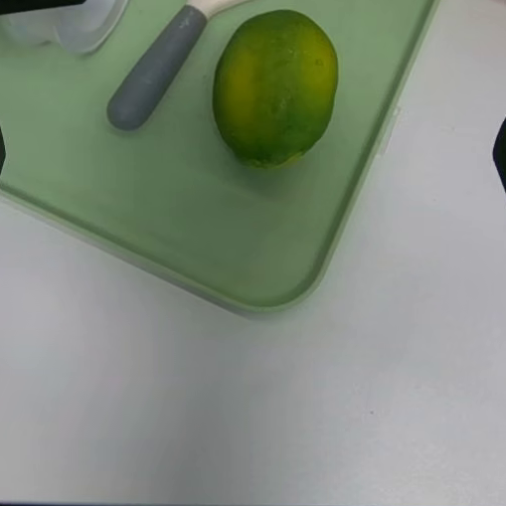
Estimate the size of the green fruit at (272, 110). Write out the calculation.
Physical size ≈ 8.0 cm
Endpoints: (266, 168), (284, 11)
Apparent size = √((284 - 266)² + (168 - 11)²) = 158 px
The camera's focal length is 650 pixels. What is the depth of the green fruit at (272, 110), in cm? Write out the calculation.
Distance from the camera = focal length · physical size / apparent size = 650 · 8.0 / 158 = 32.9 cm
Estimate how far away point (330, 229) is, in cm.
34.8
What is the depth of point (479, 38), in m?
0.372
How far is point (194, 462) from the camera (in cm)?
32.3
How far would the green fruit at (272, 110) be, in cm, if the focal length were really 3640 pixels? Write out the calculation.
Distance from the camera = focal length · physical size / apparent size = 3640 · 8.0 / 158 = 184.3 cm
